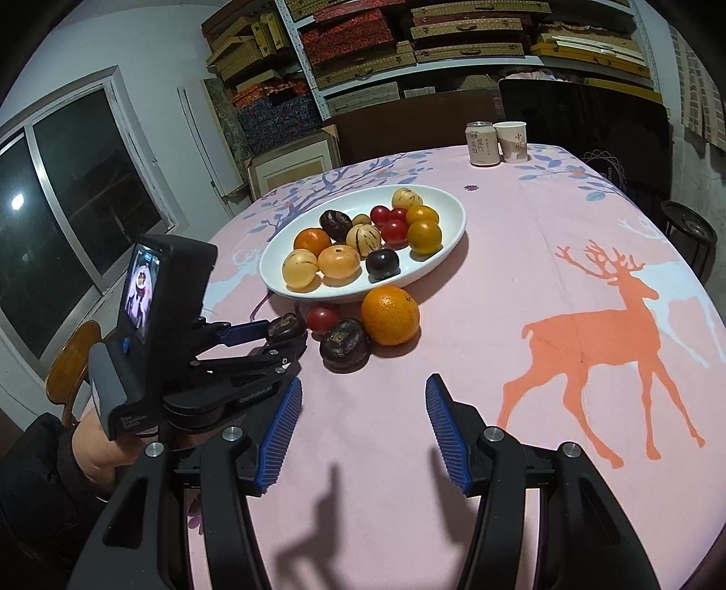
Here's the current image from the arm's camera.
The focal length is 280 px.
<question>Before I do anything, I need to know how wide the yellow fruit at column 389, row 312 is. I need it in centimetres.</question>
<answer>4.5 centimetres</answer>
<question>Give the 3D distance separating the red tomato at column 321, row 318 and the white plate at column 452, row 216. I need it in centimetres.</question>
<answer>19.7 centimetres</answer>
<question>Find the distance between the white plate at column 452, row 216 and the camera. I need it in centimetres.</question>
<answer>31.0 centimetres</answer>
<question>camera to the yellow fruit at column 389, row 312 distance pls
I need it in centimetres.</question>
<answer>20.4 centimetres</answer>
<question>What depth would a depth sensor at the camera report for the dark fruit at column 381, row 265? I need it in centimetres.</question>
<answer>26.7 centimetres</answer>
